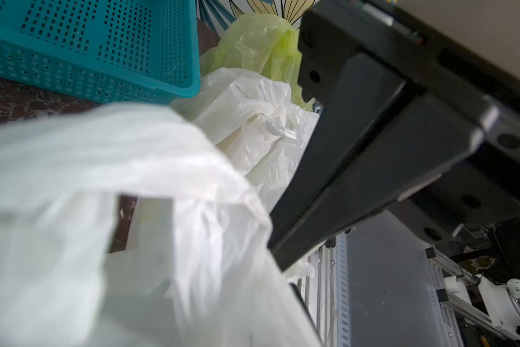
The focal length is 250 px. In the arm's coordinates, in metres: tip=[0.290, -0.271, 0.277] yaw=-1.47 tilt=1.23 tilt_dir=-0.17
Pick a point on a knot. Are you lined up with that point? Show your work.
Knot: at (273, 126)
Where the gripper would land if lowered vertically: (118, 339)
Gap right in the picture ~ 0.093 m
Gap up in the picture ~ 0.223 m
Picture right, in the arm's axes = (cos(yaw), sin(yaw)) = (cos(-1.47), sin(-1.47)) = (0.101, -0.995)
Picture up, in the arm's axes = (-sin(yaw), cos(yaw)) = (0.995, 0.101)
Move = gap right * picture right + gap up * picture up = 0.093 * (0.101, -0.995) + 0.223 * (0.995, 0.101) = (0.231, -0.070) m
Goal = tip + move = (0.290, -0.271) + (0.231, -0.070) = (0.521, -0.341) m
Length of the move = sqrt(0.231**2 + (-0.070)**2) = 0.241 m
Lined up (within 0.02 m)? 0.241 >= 0.02, so no
